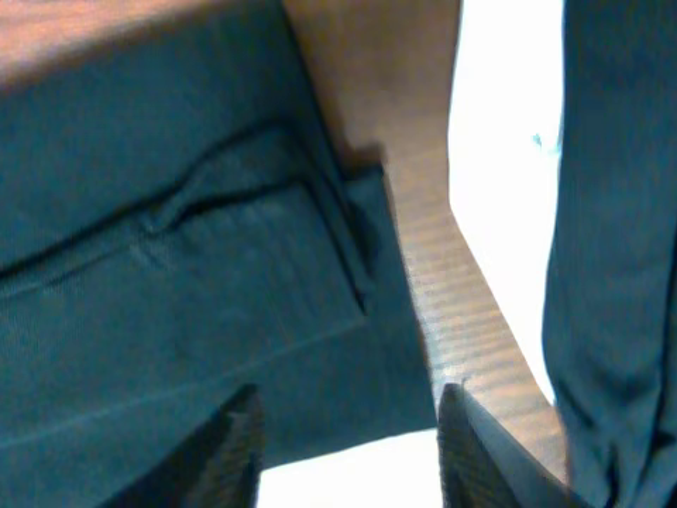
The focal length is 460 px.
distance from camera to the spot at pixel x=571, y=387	17.8 centimetres
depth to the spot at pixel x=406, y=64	13.8 centimetres
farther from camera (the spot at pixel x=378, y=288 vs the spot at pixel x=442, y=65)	The spot at pixel x=378, y=288
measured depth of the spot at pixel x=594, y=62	12.6 centimetres
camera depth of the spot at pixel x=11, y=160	14.5 centimetres
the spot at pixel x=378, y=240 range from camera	15.9 centimetres
